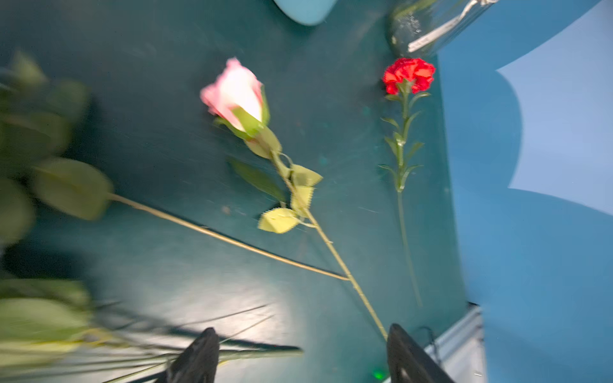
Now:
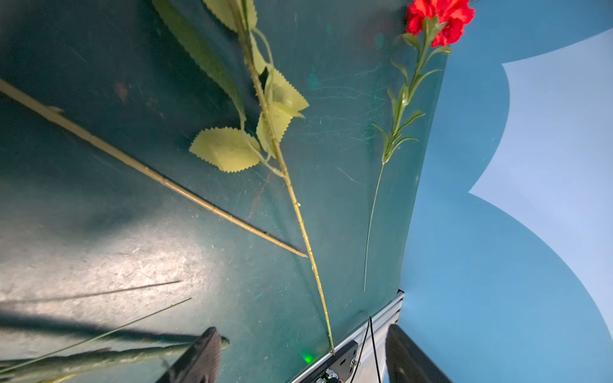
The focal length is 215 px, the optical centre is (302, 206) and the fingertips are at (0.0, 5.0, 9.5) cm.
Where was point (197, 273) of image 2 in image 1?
[275, 300]
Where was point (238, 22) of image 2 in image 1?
[269, 154]
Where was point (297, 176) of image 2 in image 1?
[326, 223]
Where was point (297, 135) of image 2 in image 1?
[321, 196]
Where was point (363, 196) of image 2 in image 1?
[389, 221]
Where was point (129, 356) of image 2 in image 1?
[244, 354]
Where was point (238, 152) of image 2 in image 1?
[285, 220]
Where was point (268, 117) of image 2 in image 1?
[297, 195]
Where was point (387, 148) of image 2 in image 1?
[398, 179]
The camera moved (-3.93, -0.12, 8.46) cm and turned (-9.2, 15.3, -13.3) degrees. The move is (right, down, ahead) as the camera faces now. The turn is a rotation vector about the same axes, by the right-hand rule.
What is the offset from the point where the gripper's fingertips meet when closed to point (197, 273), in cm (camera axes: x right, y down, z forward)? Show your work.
Match in image 1: (275, 300)
Lens distortion: small, but non-square pixels can throw off triangulation
Depth ≈ 15.9 cm
Right of the camera ≈ -7.8 cm
Down from the camera ≈ 4.6 cm
From the fingertips = (right, down, depth) - fingertips = (-7.8, 4.6, 15.9) - (0.0, 5.0, 9.5) = (-7.8, -0.4, 6.4) cm
Between the fingers? no
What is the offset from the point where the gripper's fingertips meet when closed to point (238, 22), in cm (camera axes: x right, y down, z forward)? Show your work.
Match in image 1: (269, 154)
Lens distortion: small
Corrected for the turn = (269, 154) rotated by (9.2, -15.3, 13.3) degrees = (222, 96)
Disparity in y = 96 - 22 = 74 px
Pixels from centre = 96 - 206 = -110 px
Depth = (focal length · move down - pixels from centre · move ahead) / disparity = (215 · (-0.12) - (-110) · 8.46) / 74 = (-25.8 - (-930.6)) / 74 = 904.8 / 74 = 12.2 cm
Right of the camera ≈ -3.6 cm
Down from the camera ≈ -9.8 cm
From the fingertips = (right, down, depth) - fingertips = (-3.6, -9.8, 12.2) - (0.0, 5.0, 9.5) = (-3.6, -14.8, 2.7) cm
Between the fingers? no
